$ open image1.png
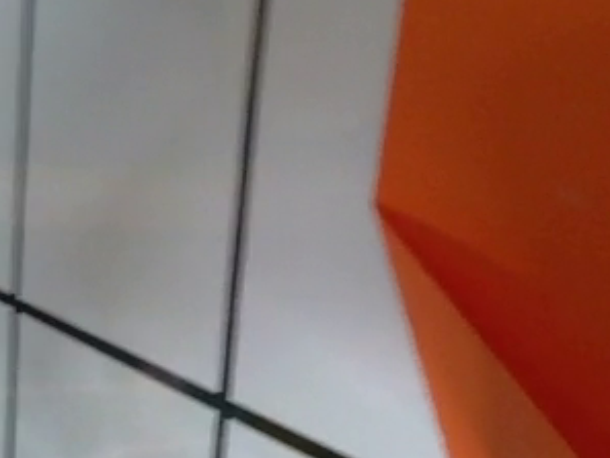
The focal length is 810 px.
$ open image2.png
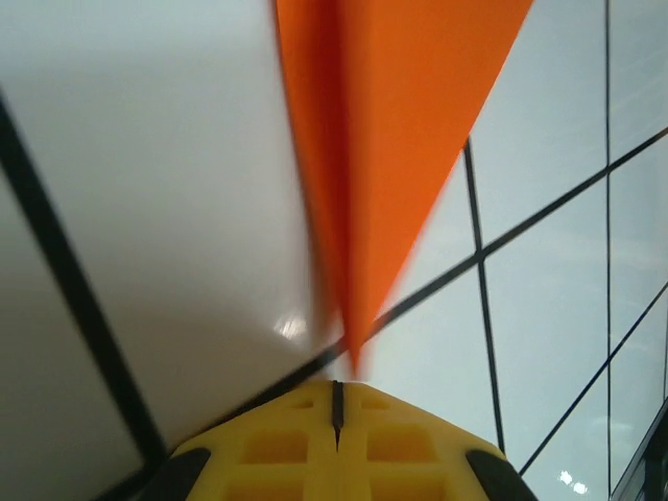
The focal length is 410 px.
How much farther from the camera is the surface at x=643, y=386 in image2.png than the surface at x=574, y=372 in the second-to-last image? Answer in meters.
0.149 metres.
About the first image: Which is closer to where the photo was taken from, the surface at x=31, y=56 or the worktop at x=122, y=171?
The worktop at x=122, y=171.
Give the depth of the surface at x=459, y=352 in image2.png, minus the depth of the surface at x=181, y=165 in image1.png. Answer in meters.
-0.056 metres.
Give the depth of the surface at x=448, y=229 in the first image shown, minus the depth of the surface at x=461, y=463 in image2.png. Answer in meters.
0.067 metres.
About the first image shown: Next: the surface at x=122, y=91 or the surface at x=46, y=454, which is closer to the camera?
The surface at x=122, y=91.
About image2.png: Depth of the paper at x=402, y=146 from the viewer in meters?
0.095 metres.
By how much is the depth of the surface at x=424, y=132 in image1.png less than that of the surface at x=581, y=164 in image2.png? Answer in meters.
0.031 metres.
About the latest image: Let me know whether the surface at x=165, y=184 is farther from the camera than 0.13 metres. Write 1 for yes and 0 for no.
0
